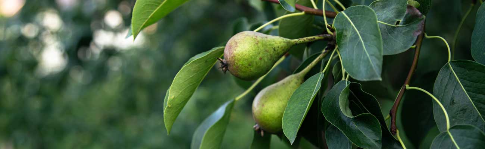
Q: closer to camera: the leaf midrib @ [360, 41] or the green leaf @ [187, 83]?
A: The leaf midrib
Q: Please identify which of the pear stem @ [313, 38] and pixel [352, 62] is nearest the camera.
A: Pixel [352, 62]
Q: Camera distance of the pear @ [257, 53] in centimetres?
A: 40.8 cm
